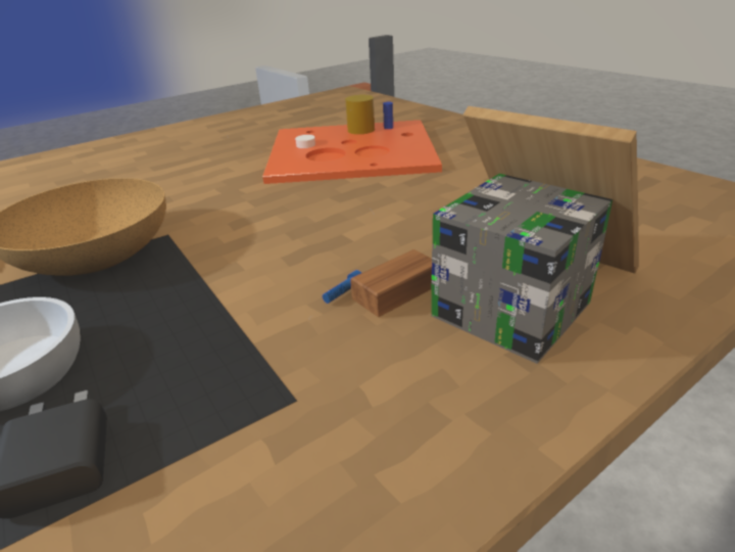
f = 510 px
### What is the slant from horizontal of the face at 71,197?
approximately 72 deg

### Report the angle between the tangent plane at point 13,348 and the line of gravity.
approximately 90 deg

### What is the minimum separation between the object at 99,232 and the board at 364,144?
approximately 126mm

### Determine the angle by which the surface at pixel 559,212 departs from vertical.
approximately 90 deg

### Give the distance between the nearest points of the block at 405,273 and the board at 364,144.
approximately 201mm

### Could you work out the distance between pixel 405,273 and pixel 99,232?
approximately 302mm

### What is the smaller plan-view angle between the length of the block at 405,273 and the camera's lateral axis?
approximately 38 deg

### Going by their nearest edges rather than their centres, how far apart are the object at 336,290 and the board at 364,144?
approximately 212mm

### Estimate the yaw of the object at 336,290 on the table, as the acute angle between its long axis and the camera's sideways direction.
approximately 48 deg

